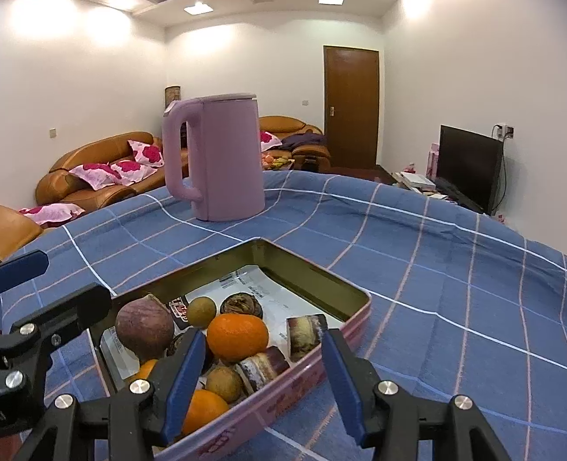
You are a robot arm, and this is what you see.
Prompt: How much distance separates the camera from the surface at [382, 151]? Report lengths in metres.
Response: About 4.102 m from the camera.

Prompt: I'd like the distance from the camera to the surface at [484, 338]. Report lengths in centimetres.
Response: 20.6 cm from the camera.

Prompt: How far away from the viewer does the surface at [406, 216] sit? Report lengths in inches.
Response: Roughly 15.1 in.

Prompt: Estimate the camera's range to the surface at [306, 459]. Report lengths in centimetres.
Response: Approximately 12.1 cm.

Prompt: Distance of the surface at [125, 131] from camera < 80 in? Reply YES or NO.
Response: NO

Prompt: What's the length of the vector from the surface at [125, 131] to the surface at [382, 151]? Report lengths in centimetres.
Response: The distance is about 385.1 cm.

